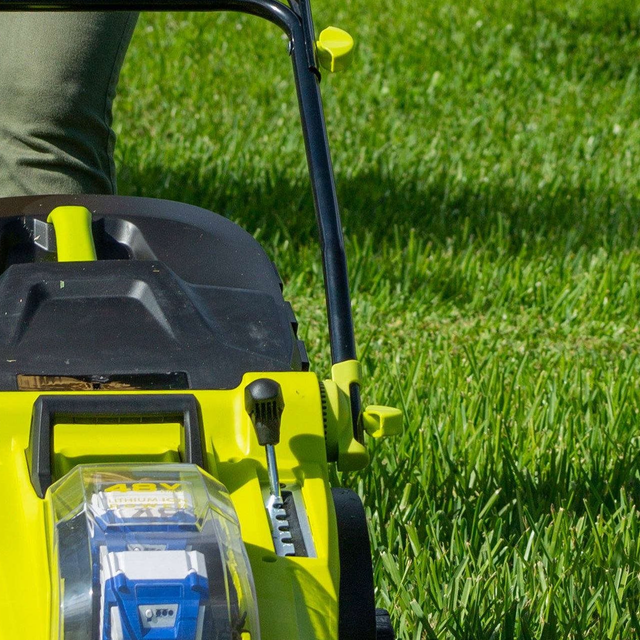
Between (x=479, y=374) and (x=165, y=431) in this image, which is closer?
(x=165, y=431)

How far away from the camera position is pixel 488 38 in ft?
46.7

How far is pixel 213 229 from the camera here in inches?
185

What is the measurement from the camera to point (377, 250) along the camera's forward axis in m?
9.36

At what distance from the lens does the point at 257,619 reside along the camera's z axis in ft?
12.2

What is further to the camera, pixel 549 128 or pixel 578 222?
pixel 549 128

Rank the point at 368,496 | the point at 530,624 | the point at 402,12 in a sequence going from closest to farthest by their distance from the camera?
the point at 530,624
the point at 368,496
the point at 402,12

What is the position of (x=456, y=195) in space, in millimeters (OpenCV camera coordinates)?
(361, -331, 10417)

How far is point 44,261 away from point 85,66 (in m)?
0.87

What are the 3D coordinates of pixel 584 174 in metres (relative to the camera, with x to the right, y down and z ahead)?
(0.74, -0.41, 11.00)

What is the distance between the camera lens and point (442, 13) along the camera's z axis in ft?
48.6

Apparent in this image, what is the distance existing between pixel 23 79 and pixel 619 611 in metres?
1.08

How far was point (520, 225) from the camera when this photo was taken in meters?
9.96

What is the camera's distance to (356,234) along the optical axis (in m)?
9.60

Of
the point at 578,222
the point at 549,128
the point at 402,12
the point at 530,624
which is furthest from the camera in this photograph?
the point at 402,12

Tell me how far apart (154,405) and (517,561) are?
1722 mm

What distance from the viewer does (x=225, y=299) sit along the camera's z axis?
4395 millimetres

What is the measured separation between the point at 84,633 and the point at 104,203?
4.15ft

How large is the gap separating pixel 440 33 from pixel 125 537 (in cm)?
1074

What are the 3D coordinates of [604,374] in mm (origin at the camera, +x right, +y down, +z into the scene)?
(557, 106, 7715)

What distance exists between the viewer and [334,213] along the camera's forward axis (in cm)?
447

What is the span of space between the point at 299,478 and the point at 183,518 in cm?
37

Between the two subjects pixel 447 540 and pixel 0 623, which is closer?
pixel 0 623
